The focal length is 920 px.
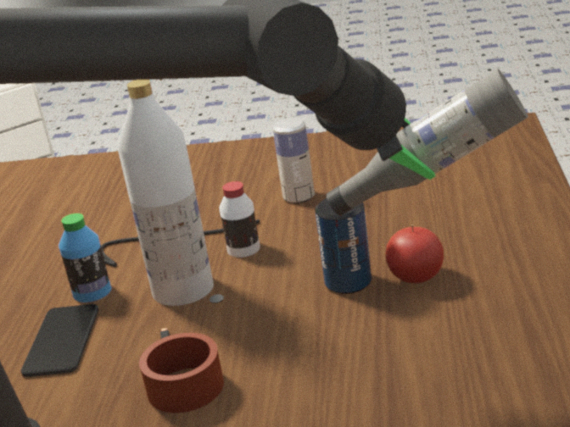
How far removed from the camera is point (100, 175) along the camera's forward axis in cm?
172.5

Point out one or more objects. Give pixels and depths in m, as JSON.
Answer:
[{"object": "can", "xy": [293, 160], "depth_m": 1.475}, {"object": "bottle", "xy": [238, 221], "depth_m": 1.354}]

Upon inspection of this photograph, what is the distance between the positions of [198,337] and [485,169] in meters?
0.65

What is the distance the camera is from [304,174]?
1.49 m

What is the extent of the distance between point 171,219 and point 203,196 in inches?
14.24

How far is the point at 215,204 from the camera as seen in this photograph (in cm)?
155.2

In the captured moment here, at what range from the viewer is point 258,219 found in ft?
4.87

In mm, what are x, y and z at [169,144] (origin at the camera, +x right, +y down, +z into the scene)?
(-148, -89, 1187)

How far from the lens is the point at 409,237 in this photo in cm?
122.3

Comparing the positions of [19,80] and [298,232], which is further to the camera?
[298,232]

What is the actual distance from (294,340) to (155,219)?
244 mm

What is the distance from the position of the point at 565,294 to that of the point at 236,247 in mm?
480

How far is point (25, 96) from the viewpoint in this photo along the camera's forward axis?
286.5 centimetres

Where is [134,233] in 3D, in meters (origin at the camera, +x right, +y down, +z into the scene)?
(-0.243, 0.032, 1.498)

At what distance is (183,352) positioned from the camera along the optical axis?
44.81 inches

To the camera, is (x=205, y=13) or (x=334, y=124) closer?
(x=205, y=13)

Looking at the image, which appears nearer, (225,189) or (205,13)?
(205,13)

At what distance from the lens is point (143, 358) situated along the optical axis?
3.604 ft
